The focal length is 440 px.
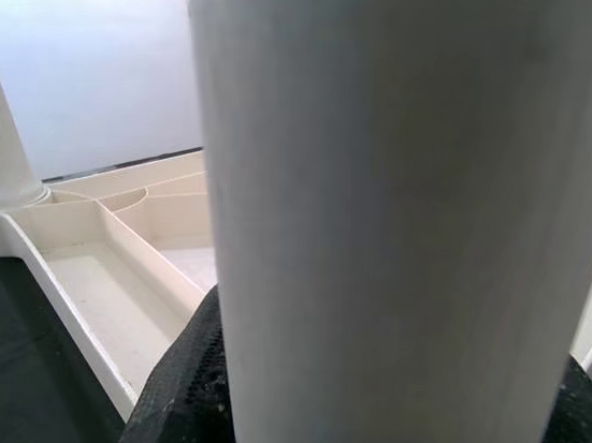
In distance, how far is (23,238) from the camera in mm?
321

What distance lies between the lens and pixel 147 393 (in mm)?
64

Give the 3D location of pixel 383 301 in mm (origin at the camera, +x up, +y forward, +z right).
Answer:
(-10, 52, 10)

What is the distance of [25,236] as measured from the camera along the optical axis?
32.2 centimetres

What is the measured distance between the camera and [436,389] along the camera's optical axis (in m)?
0.055

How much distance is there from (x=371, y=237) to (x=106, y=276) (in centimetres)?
30.1

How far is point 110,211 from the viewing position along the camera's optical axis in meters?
0.341

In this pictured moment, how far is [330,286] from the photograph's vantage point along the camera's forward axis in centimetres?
5.3

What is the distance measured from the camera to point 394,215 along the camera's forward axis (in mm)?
48

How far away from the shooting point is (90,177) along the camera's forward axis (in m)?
0.381

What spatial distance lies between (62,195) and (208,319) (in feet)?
1.182

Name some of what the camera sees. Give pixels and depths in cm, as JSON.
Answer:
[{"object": "leg", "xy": [419, 219], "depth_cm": 4.7}]

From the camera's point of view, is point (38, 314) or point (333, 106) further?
point (38, 314)

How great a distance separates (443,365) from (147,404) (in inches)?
1.62

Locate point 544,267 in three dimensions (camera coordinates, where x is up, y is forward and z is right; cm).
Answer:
(-0.5, 5.0, 2.9)

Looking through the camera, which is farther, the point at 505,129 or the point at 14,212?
the point at 14,212

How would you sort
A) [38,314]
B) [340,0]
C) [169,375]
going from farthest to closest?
[38,314]
[169,375]
[340,0]
